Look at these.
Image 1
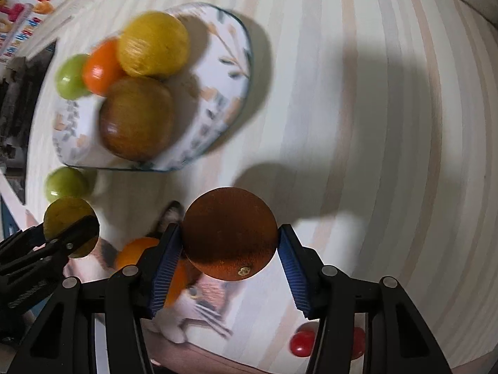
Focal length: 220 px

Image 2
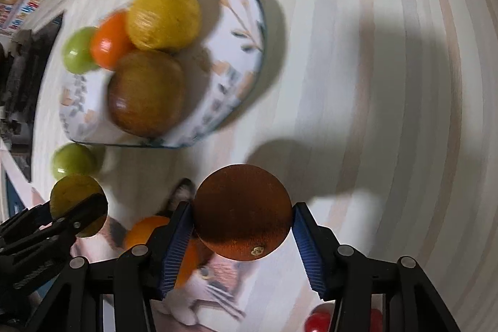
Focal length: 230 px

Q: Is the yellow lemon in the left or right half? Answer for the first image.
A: Left
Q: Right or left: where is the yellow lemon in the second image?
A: Left
